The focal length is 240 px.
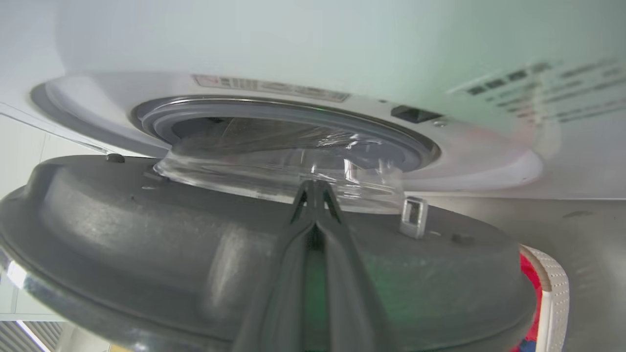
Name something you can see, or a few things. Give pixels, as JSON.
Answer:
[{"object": "glass bowl", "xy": [234, 173]}]

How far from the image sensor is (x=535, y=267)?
1.080 feet

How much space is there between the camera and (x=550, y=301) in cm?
30.7

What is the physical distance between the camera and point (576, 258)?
15.42 inches

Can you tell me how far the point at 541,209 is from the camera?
450 mm
